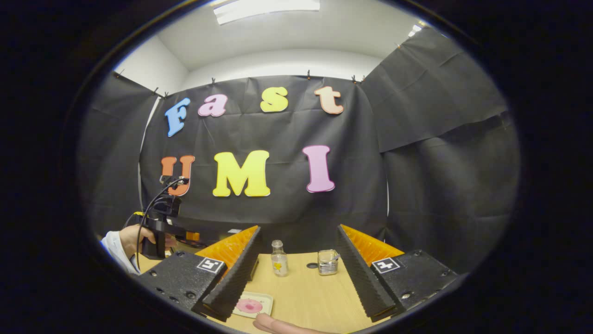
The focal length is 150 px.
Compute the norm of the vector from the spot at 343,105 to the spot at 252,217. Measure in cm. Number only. 104.2
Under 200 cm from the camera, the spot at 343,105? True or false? True
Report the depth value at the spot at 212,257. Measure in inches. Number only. 2.9
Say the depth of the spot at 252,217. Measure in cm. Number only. 78.7
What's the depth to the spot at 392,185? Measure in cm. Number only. 75.0
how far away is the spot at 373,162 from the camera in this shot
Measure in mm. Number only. 849
